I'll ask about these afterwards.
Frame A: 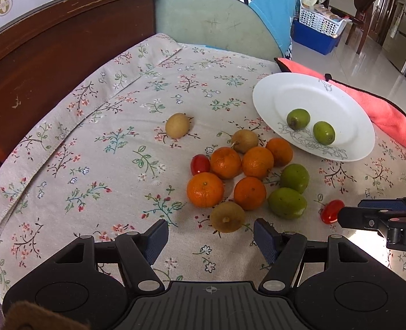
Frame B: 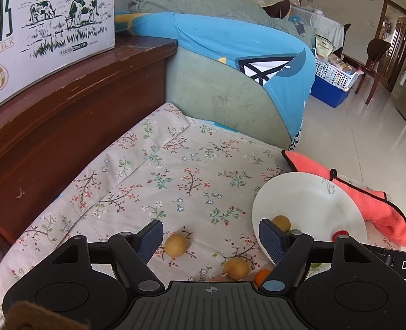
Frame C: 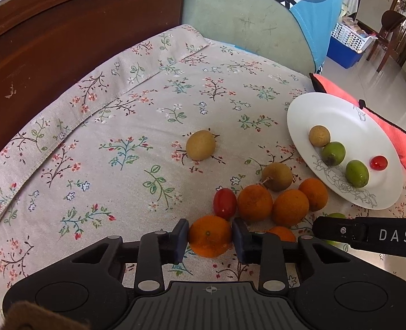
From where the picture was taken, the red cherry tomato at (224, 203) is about 169 mm away.
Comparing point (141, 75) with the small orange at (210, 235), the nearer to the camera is the small orange at (210, 235).
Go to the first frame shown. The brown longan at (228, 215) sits 166 mm from the camera.
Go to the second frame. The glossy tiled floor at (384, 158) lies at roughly 1084 mm from the camera.
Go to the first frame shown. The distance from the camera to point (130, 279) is 63 mm.
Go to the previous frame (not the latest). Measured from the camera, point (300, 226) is 292 mm away.
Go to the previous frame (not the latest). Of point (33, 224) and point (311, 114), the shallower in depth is point (33, 224).
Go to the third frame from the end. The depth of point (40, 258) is 149 mm.
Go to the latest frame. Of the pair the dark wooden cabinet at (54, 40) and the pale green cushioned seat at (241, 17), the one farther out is the pale green cushioned seat.
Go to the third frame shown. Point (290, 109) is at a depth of 261 mm.
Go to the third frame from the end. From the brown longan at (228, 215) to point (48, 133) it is 241 mm.
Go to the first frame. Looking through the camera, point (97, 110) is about 291 mm away.
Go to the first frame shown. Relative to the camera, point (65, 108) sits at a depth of 243 mm.
